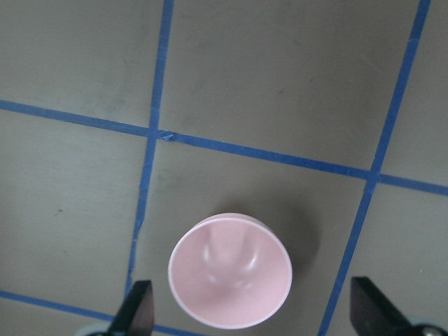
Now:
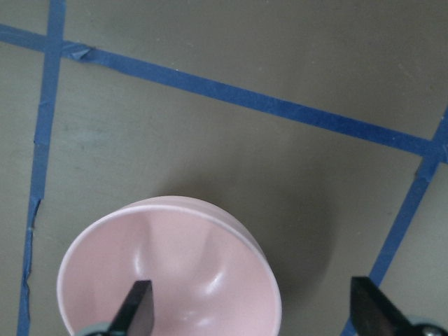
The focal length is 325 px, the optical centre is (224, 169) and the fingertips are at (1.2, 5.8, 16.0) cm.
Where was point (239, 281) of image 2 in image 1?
[266, 260]
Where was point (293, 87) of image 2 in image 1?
[289, 147]
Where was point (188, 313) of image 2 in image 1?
[237, 283]
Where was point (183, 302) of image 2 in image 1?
[232, 277]
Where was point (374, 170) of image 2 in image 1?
[339, 190]
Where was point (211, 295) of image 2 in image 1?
[249, 271]
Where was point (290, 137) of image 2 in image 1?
[290, 174]
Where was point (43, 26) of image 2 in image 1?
[146, 123]
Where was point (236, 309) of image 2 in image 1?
[265, 277]
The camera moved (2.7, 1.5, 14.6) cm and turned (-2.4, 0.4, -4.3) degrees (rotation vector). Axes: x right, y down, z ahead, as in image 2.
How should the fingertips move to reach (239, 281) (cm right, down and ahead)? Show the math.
Match in image 1: (266, 260)
Lens distortion: small
Corrected for the turn = (266, 260) rotated by (2.4, -0.4, 4.3) degrees = (257, 248)
Shift in y = 248 − 281 = -33 px
Pixels from centre = 248 − 169 = 79 px
Depth = (focal length × move down − pixels from centre × move ahead) / shift = (325 × 1.5 − 79 × 14.6) / (-33) = (487.5 − 1153.4) / (-33) = -665.9 / (-33) = 20.2 cm
Right of the camera = (x − centre x) × depth / focal length = (239 − 224) × 20.2 / 325 = 0.9 cm
Down from the camera = (y − centre y) × depth / focal length = (281 − 169) × 20.2 / 325 = 7.0 cm
Offset = (right, down, depth) − fingertips = (0.9, 7.0, 20.2) − (1.2, 5.8, 16.0) = (-0.3, 1.2, 4.2) cm
Between the fingers? no
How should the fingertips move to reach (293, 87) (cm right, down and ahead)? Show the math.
Match in image 1: (289, 147)
Lens distortion: small
Corrected for the turn = (289, 147) rotated by (2.4, -0.4, 4.3) degrees = (289, 138)
Shift in y = 138 − 87 = 51 px
Pixels from centre = 138 − 169 = -31 px
Depth = (focal length × move down − pixels from centre × move ahead) / shift = (325 × 1.5 − (-31) × 14.6) / 51 = (487.5 − (-452.6)) / 51 = 940.1 / 51 = 18.4 cm
Right of the camera = (x − centre x) × depth / focal length = (293 − 224) × 18.4 / 325 = 3.9 cm
Down from the camera = (y − centre y) × depth / focal length = (87 − 169) × 18.4 / 325 = -4.6 cm
Offset = (right, down, depth) − fingertips = (3.9, -4.6, 18.4) − (1.2, 5.8, 16.0) = (2.7, -10.4, 2.4) cm
Between the fingers? no
